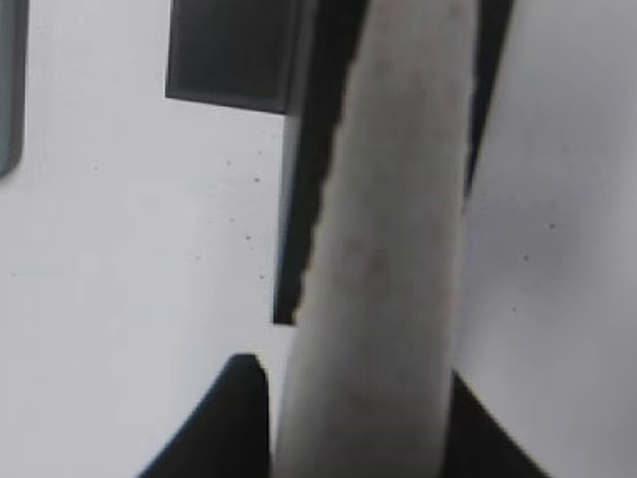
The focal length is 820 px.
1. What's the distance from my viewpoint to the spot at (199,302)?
Approximately 8.9 inches
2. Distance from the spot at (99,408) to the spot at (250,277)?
Approximately 2.4 inches
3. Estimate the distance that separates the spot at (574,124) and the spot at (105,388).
Approximately 5.9 inches
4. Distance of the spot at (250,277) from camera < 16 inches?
Yes
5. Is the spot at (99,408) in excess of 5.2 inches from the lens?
Yes
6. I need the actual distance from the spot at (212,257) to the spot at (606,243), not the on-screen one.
Approximately 4.2 inches
